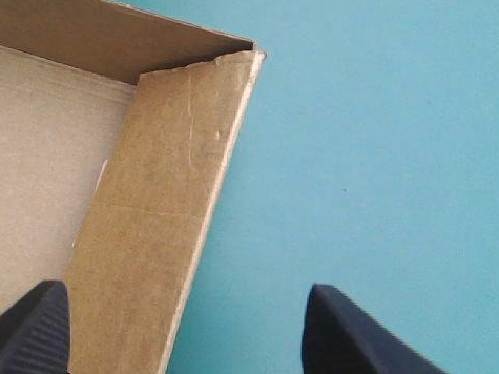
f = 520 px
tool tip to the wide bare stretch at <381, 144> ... 27 cm
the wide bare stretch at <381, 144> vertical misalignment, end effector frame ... 3 cm down
